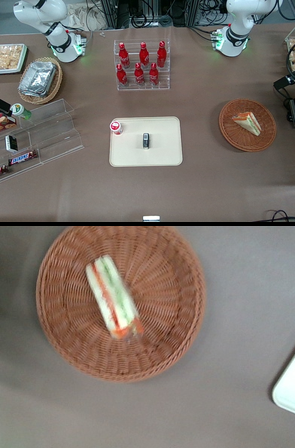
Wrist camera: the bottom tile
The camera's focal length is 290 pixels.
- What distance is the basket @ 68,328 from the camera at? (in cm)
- Approx. 55.4 cm.
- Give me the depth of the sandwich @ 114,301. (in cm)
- Approx. 46.0 cm.
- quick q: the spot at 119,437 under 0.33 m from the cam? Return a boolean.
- False
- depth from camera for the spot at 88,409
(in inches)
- Approx. 24.4 in.
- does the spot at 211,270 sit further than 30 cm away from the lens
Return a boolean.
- True
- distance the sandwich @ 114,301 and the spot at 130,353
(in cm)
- Approx. 14.0 cm.
